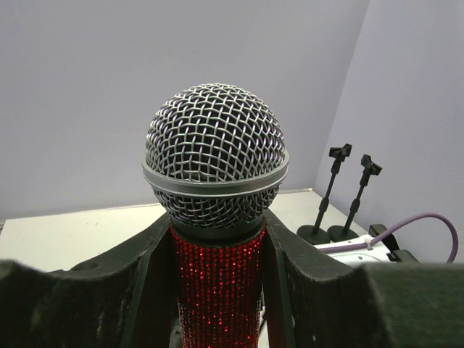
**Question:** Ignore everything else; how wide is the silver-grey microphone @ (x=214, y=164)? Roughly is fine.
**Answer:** 0.05 m

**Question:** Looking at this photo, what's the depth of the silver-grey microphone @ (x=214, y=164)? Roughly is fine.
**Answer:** 0.08 m

